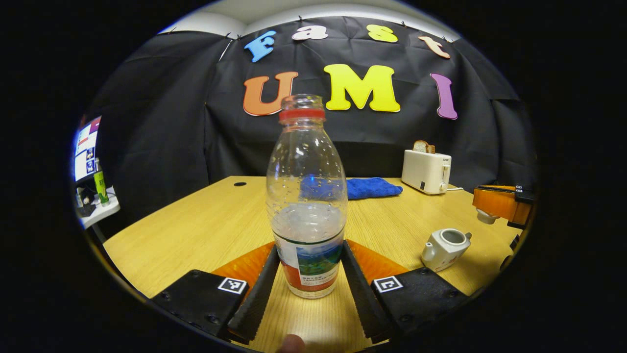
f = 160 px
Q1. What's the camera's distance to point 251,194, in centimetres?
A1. 45.0

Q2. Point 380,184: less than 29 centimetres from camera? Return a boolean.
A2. False

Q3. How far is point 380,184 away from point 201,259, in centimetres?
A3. 52.4

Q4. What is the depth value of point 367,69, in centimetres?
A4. 50.9

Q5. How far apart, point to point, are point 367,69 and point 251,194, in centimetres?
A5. 76.8

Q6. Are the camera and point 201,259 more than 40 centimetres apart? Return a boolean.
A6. False

